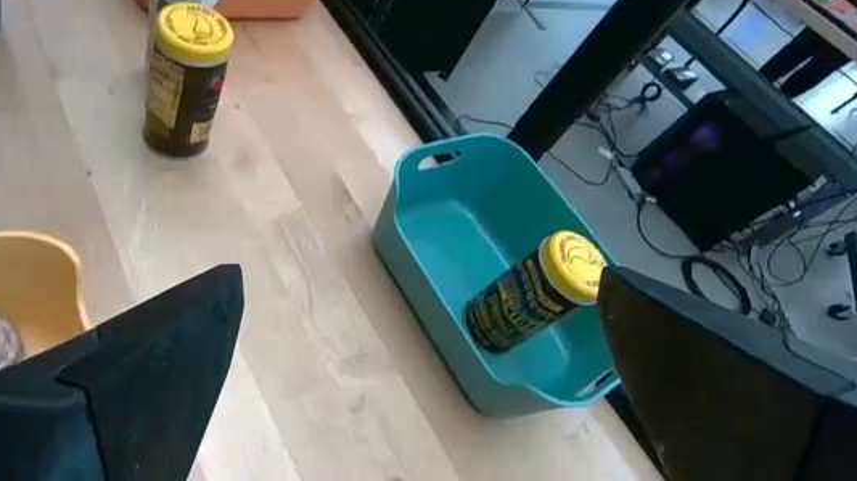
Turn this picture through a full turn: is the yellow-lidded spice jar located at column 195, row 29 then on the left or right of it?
left
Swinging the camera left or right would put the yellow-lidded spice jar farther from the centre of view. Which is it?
right
